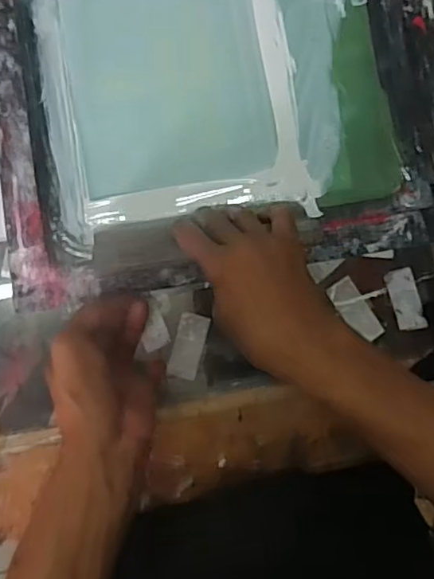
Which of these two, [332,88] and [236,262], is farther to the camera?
[332,88]

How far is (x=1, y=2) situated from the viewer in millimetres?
467

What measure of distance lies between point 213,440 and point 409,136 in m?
0.33

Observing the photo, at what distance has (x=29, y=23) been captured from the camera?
1.639 ft

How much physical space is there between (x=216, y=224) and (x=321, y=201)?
0.14 meters

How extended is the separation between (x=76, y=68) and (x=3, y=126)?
8.6cm

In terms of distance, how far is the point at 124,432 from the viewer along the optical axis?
41.2cm

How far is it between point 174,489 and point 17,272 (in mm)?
230

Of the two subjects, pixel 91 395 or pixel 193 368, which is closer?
pixel 91 395

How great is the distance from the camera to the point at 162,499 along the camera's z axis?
0.56 meters

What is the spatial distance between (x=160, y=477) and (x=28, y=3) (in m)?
0.43

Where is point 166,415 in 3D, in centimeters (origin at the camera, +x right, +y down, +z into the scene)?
(-4.5, 10.5, 55.8)

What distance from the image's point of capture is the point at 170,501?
21.84 inches

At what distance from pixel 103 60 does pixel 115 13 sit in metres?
0.04

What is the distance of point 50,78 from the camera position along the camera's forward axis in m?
0.51

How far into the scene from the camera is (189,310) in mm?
552

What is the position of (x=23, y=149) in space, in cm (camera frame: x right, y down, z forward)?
(-16.1, -11.8, 48.3)

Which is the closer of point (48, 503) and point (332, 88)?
point (48, 503)

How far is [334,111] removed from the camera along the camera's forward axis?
1.771ft

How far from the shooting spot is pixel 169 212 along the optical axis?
540 mm

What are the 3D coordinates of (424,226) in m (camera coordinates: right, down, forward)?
(0.186, -0.059, 0.529)
